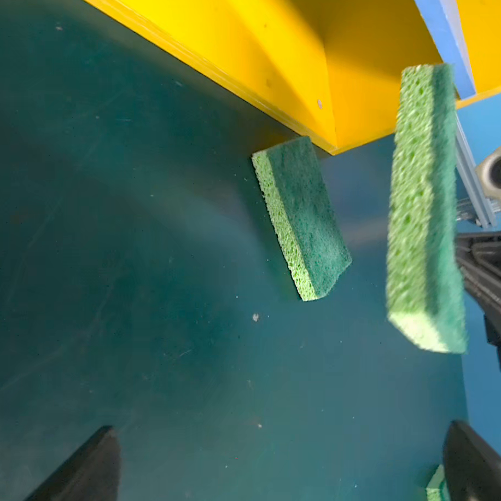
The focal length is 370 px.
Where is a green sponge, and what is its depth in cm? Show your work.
Position in the image: (285, 164)
Edges: (279, 145), (328, 291)
Size in the image = √((328 − 279)² + (291 − 145)²) = 154 px
Real size ≈ 11.2 cm
Distance = focal length × real size ÷ size in the image = 370 × 11.2 ÷ 154 = 26.9 cm
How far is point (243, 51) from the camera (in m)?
0.271
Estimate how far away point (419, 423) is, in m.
0.451
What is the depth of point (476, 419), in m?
0.715
